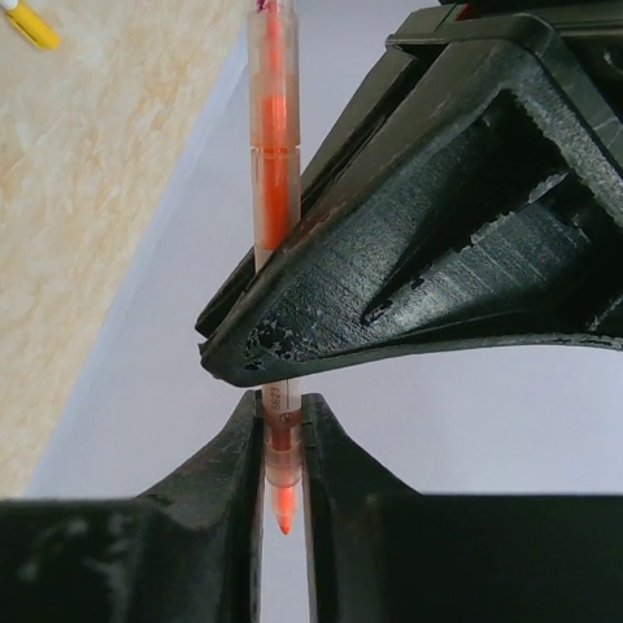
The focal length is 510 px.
From the camera's view, does putting your hand on the right side of the orange pen @ (x=273, y=20) and pushing move the orange pen @ (x=273, y=20) toward the yellow-capped pen @ (x=43, y=42)?

Yes.

Which direction should the yellow-capped pen @ (x=43, y=42) be pushed, toward the camera or away from the camera, so it ends up the same distance from the lens as the orange pen @ (x=273, y=20)?

Toward the camera.

Towing the yellow-capped pen @ (x=43, y=42) and the orange pen @ (x=273, y=20) away from the lens together, is the orange pen @ (x=273, y=20) the trailing one?

Yes.

Suppose the orange pen @ (x=273, y=20) is dragged straight away from the yellow-capped pen @ (x=43, y=42). Which way does it move in the camera's view, left or right?

Right.

